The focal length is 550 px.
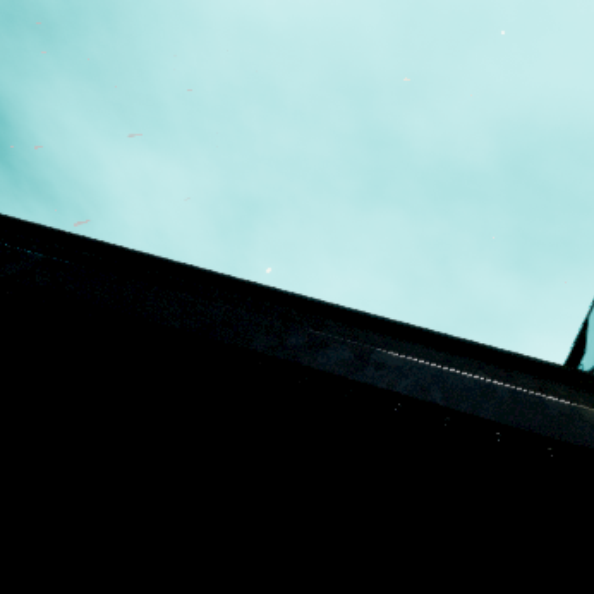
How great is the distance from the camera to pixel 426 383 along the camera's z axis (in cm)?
116

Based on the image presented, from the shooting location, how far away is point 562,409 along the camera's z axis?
1081mm

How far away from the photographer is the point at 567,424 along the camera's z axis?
1.05m

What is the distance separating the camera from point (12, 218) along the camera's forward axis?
1674 millimetres

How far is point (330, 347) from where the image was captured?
4.12ft

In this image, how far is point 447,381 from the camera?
3.80 feet
